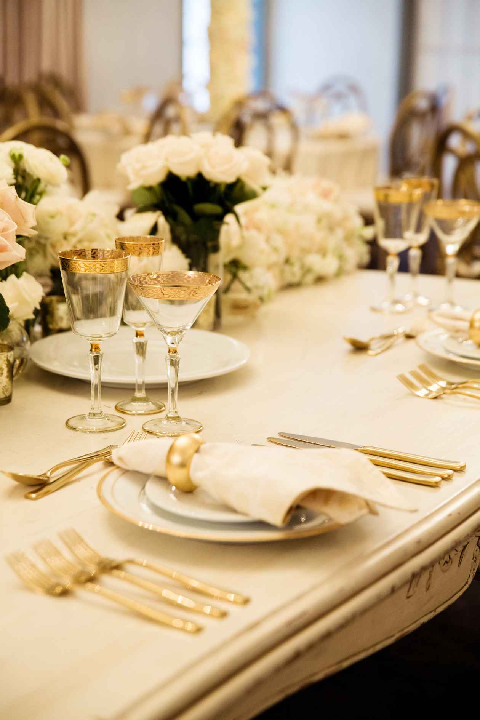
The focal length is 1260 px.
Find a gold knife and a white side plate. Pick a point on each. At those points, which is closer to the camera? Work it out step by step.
Gold knife: pixel (381, 451), depth ≈ 142.9 cm
White side plate: pixel (121, 358), depth ≈ 182.5 cm
Comparison: 142.9 < 182.5
Closer: gold knife
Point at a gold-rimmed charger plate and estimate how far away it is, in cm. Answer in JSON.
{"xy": [157, 521], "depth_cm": 121.9}
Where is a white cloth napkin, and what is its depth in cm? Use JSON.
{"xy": [276, 479], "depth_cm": 120.3}
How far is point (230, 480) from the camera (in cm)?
121.7
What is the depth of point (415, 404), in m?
1.665
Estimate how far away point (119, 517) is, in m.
1.263
